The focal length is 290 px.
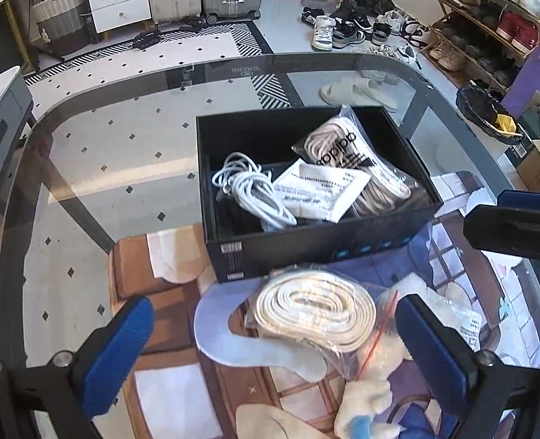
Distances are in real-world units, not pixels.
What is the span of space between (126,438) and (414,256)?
704 mm

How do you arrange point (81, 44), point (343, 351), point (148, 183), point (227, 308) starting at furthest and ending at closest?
1. point (81, 44)
2. point (148, 183)
3. point (227, 308)
4. point (343, 351)

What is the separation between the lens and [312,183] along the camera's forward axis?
0.229 m

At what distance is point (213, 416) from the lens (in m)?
0.175

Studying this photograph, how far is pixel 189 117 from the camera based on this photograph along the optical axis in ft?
3.103

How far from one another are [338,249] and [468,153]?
341mm

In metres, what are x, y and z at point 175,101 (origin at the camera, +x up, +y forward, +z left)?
(0.441, 0.979, 0.358)

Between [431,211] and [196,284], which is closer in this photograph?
[431,211]

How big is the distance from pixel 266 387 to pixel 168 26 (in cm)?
180.7

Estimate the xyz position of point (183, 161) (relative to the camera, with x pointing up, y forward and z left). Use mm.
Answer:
(178, 853, 270)

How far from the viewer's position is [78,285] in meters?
0.634

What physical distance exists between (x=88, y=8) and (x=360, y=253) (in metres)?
1.906

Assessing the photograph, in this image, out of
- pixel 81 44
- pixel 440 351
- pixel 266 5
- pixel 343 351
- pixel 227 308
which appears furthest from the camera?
pixel 266 5

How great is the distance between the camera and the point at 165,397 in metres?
0.178

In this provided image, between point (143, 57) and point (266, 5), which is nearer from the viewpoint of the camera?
point (143, 57)

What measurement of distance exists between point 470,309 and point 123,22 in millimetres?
1883

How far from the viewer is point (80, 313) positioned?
1.969ft

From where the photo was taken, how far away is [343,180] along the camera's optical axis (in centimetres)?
21.6

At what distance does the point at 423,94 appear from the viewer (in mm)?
443

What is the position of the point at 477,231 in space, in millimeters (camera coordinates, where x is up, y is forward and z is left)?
(-6, 97, -86)

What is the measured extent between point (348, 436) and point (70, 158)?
3.483 ft

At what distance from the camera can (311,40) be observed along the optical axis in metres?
1.316

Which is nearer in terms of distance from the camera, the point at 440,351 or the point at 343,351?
the point at 440,351
